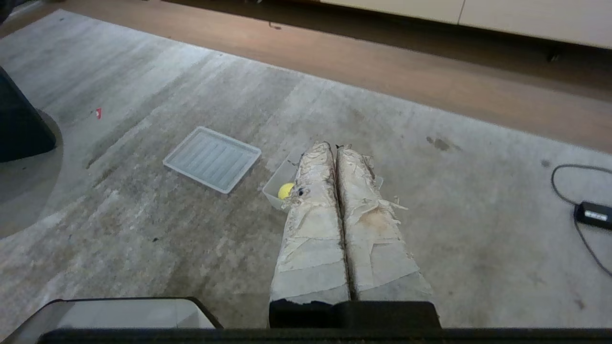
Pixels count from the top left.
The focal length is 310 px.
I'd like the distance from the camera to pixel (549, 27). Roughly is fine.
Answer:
It's about 40 inches away.
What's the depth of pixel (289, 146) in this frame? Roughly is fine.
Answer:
38 inches or so.
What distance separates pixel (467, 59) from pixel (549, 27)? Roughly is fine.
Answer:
Somewhere around 10 inches.
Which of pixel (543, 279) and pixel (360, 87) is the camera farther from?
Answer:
Pixel (360, 87) is deeper.
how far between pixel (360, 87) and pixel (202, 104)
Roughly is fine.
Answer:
Approximately 23 inches.
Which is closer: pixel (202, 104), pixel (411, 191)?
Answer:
The nearer one is pixel (411, 191).
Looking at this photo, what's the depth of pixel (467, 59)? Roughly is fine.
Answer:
Around 46 inches.
